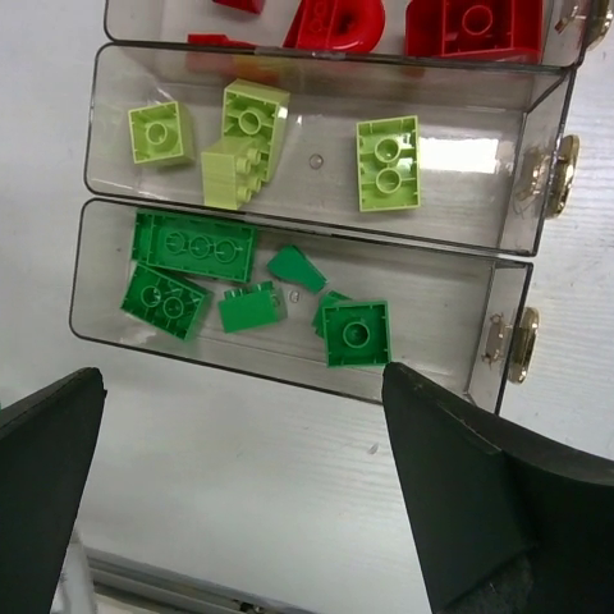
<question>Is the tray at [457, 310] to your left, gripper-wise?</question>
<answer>No</answer>
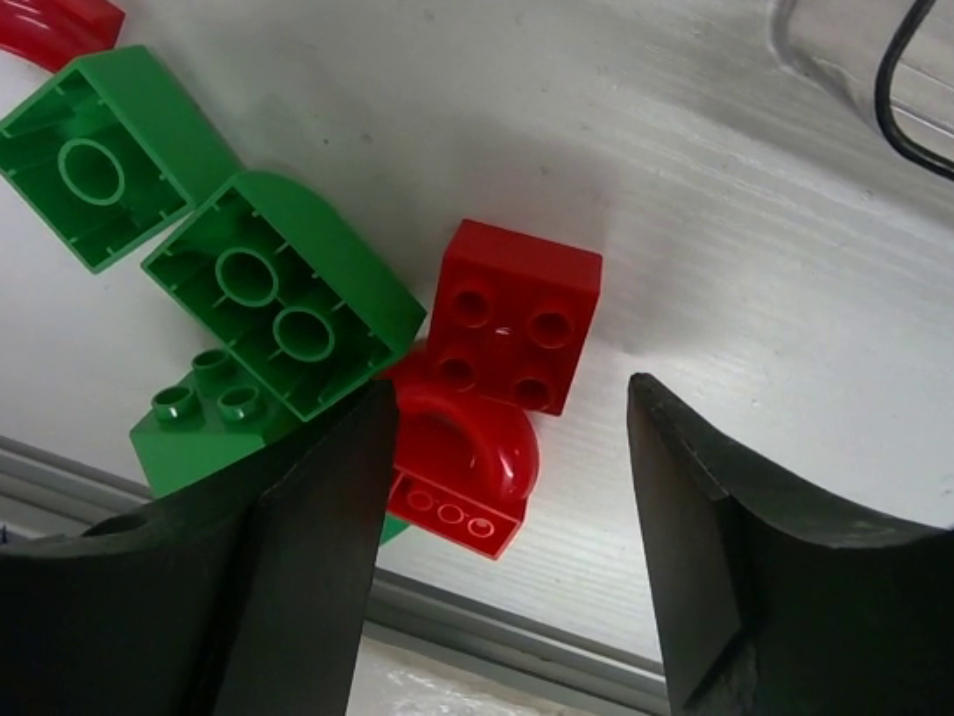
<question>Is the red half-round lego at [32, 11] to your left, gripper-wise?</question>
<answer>Yes</answer>
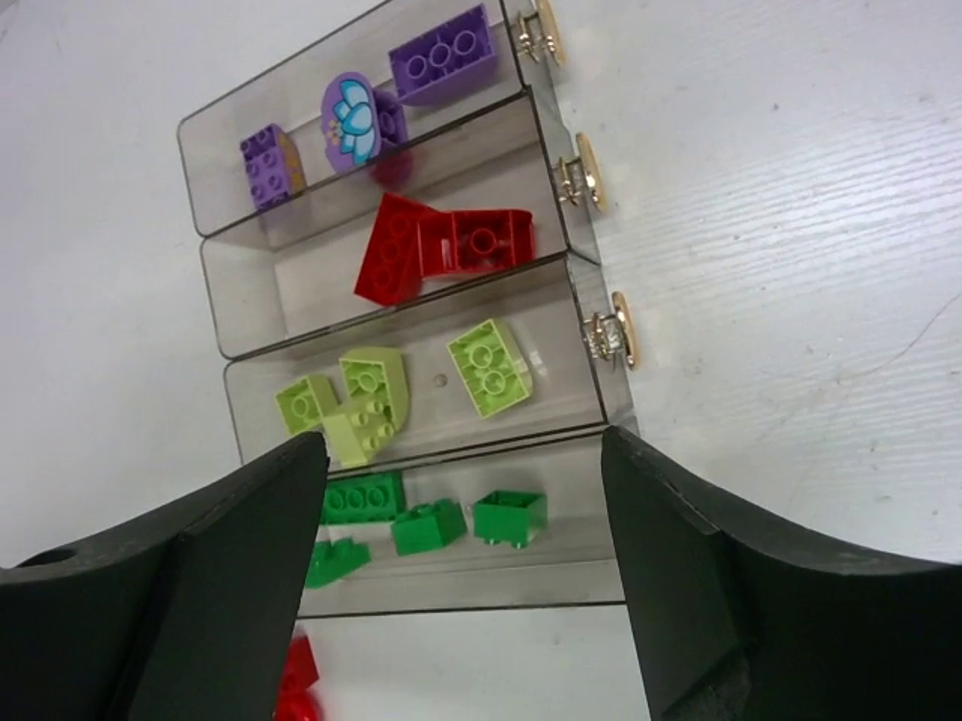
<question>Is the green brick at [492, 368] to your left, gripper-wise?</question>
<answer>No</answer>
